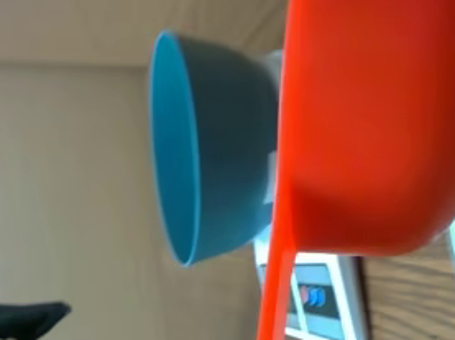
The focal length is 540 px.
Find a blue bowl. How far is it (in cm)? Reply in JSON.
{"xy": [216, 97], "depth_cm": 31.7}
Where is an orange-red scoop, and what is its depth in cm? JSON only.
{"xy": [398, 7], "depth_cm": 8.6}
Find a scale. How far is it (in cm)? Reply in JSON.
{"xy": [324, 311], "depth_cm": 37.2}
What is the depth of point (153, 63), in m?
0.413
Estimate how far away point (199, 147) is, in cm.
30.9
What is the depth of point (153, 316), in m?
1.168
